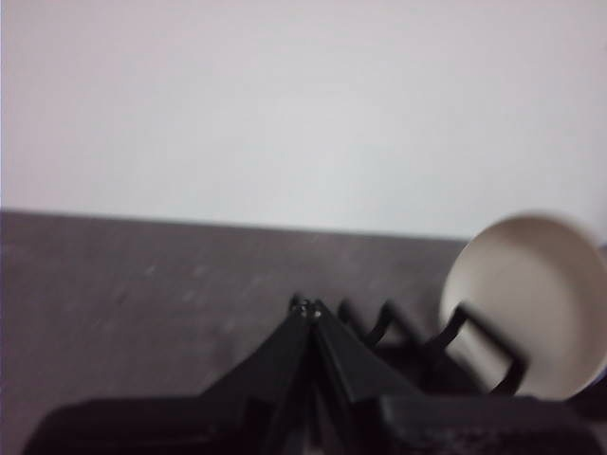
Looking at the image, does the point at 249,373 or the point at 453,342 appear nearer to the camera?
the point at 249,373

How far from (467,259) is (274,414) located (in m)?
0.48

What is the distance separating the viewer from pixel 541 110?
88.5 centimetres

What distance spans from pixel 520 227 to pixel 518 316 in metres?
0.10

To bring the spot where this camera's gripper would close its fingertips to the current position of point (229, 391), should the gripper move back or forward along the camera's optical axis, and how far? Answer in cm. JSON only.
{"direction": "back", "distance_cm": 4.4}

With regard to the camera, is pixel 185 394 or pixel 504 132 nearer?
pixel 185 394

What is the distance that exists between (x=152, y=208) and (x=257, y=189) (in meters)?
0.19

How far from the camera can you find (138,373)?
1.313ft

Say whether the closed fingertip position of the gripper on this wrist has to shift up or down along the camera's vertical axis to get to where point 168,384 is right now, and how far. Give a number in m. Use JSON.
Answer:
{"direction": "down", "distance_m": 0.113}

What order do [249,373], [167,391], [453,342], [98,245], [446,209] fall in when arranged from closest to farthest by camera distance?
[249,373] < [167,391] < [453,342] < [98,245] < [446,209]

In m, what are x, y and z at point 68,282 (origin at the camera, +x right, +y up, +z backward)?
(-0.293, -0.065, -0.525)

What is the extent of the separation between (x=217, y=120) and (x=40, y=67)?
26.6 cm

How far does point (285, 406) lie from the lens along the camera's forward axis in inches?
3.29

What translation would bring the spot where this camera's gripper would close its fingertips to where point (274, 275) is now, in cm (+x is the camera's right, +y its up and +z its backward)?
(-5.5, -4.1, -51.7)

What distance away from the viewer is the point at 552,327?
41.7 cm

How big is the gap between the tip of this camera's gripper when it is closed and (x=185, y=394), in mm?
310

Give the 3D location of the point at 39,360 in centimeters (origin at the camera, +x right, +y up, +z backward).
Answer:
(-24.7, -12.1, -39.4)

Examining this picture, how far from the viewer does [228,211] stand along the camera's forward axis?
80.3 centimetres

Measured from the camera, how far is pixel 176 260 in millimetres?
631

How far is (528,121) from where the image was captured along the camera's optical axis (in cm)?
88.9

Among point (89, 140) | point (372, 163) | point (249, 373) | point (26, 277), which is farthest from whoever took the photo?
point (372, 163)

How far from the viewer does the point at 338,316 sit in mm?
450

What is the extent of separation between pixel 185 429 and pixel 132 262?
596mm

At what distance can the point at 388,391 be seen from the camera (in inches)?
3.14

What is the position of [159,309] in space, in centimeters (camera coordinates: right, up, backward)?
(-17.6, -9.5, -50.4)

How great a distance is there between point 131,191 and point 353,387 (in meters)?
0.74

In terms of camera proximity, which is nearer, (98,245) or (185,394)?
(185,394)
